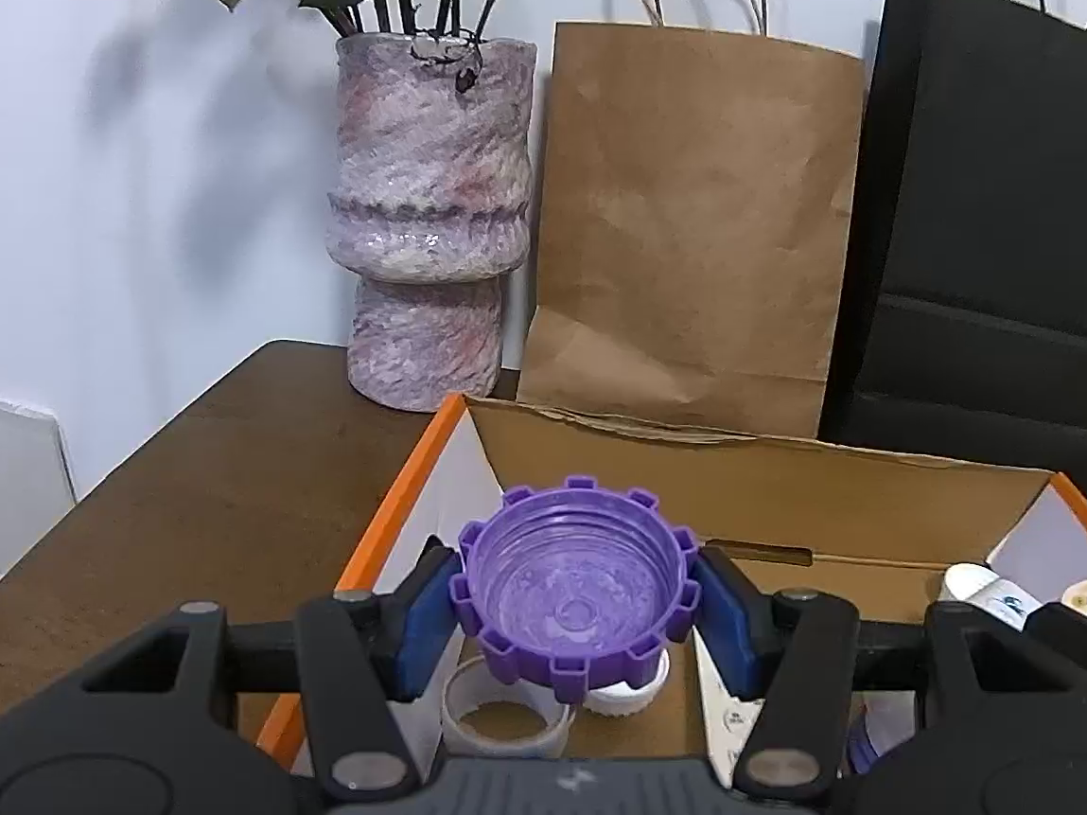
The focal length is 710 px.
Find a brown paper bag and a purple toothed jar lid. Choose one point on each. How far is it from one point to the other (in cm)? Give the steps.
Brown paper bag: pixel (701, 158), depth ≈ 42.3 cm
Purple toothed jar lid: pixel (574, 585), depth ≈ 14.4 cm
Offset across the image ≈ 20.2 cm
Depth offset = 42.3 - 14.4 = 27.9 cm
Total distance = √(offset across the image² + depth offset²) = √(20.2² + 27.9²) = 34.4 cm
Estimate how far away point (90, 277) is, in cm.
58.1
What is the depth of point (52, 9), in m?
0.466
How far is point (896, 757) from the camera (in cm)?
5.7
